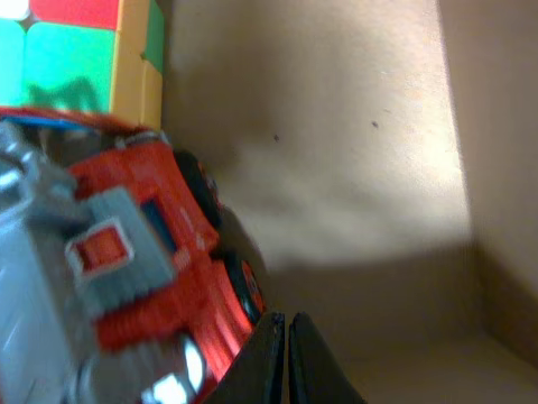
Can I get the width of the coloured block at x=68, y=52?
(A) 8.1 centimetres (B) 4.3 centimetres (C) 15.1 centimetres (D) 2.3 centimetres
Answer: D
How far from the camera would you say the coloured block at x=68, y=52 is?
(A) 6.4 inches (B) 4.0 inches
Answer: B
